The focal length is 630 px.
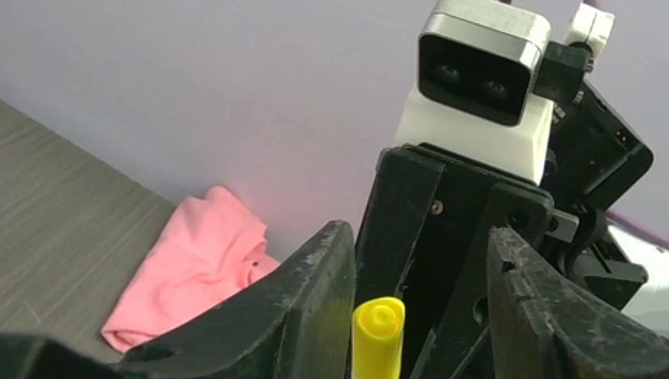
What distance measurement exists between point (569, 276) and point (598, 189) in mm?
50

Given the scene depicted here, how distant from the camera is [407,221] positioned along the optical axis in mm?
220

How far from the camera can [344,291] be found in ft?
0.42

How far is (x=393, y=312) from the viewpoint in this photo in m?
0.15

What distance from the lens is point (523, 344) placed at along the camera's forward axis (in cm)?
8.6

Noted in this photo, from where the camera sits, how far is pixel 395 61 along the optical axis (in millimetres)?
719

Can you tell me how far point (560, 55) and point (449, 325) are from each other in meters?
0.10

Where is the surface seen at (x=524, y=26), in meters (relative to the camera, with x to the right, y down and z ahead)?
(0.065, -0.056, 0.206)

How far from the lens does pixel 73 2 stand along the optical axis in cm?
78.1

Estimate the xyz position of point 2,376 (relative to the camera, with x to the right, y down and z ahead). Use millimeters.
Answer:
(-17, 10, 36)

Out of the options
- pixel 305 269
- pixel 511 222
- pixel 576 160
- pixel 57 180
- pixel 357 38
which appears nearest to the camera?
pixel 305 269

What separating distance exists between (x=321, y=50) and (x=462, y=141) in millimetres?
524

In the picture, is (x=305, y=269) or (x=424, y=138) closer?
(x=305, y=269)

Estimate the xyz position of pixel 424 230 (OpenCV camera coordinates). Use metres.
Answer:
(0.034, 0.015, 0.229)

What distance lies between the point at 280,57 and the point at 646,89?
1.393 feet

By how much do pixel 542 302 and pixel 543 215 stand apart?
12.6 centimetres

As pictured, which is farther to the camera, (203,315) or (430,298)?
(430,298)

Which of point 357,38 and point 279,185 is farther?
point 279,185

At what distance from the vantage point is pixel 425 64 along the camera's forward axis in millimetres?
221

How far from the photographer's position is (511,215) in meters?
0.22

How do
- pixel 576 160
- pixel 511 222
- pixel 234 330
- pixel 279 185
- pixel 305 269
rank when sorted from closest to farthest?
1. pixel 234 330
2. pixel 305 269
3. pixel 511 222
4. pixel 576 160
5. pixel 279 185

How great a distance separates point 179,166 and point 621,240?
0.61 meters

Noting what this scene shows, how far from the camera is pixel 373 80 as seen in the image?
736 millimetres
